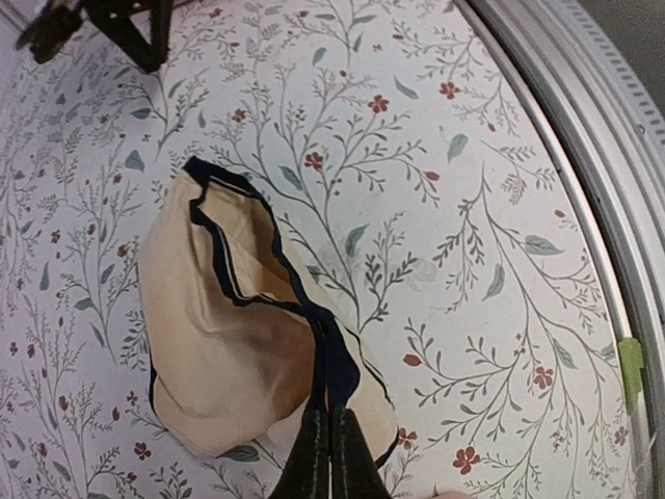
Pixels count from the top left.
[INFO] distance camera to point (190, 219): 256 mm
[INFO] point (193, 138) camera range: 298 mm
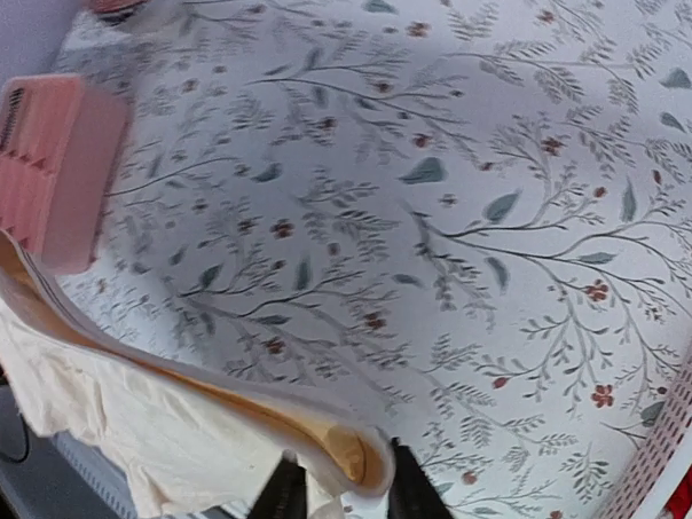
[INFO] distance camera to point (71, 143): 320 mm
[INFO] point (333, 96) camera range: 304 mm
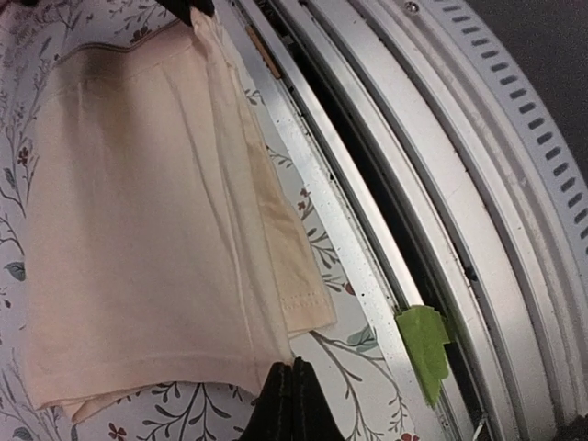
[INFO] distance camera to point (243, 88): 167 mm
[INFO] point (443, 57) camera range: 162 mm
